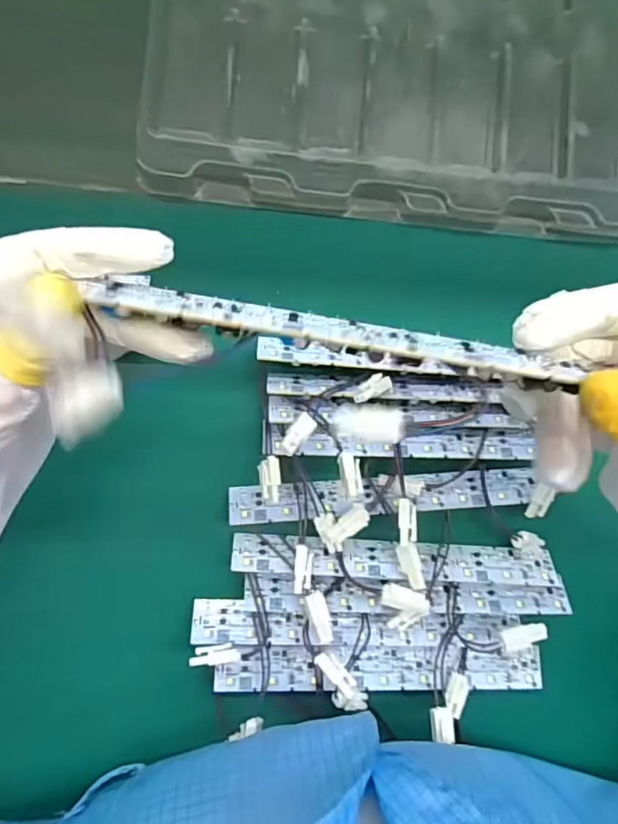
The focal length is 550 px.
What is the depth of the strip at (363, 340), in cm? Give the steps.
Opposite edges: (81, 289), (584, 379)
Actual span ≈ 18.1 cm
Apparent span = √((584 - 81)² + (379 - 289)²) = 511 px
Depth = focal length · actual span / apparent span = 550 · 18.1 / 511 = 19.5 cm
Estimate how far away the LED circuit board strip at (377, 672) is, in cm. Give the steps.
Opposite edges: (213, 672), (541, 667)
Actual span ≈ 19.0 cm
Apparent span = √((541 - 213)² + (672 - 667)²) = 328 px
Depth = focal length · actual span / apparent span = 550 · 19.0 / 328 = 31.9 cm
